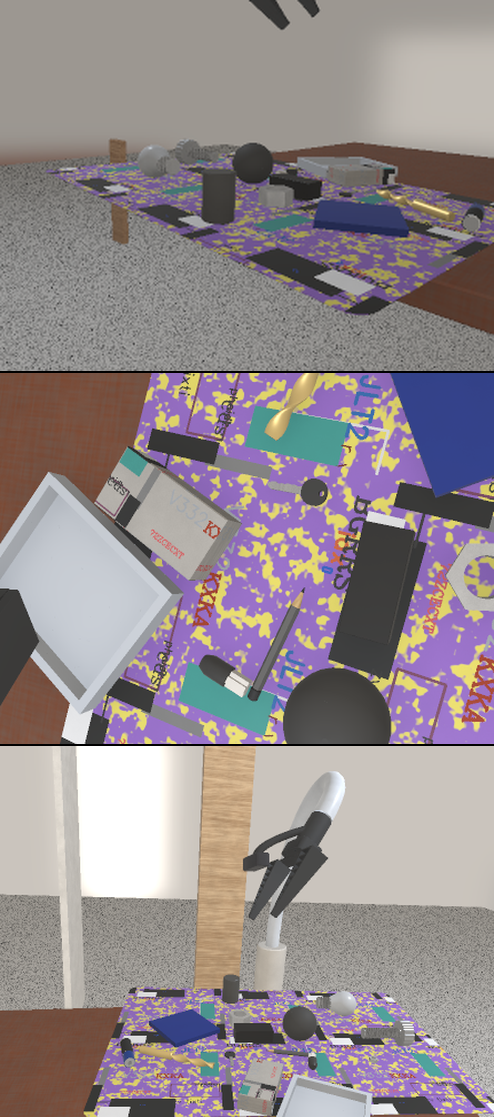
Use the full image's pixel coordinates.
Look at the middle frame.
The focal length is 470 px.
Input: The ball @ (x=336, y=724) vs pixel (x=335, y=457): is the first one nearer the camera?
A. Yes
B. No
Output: A
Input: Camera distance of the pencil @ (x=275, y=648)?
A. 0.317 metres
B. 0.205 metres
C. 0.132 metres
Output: A
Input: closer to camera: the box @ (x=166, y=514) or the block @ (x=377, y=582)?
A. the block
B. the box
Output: A
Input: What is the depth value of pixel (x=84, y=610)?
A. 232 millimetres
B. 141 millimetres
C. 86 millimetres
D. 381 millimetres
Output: D
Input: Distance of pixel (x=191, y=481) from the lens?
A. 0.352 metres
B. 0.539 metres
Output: A
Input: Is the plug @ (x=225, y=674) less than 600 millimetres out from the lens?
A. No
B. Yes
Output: B
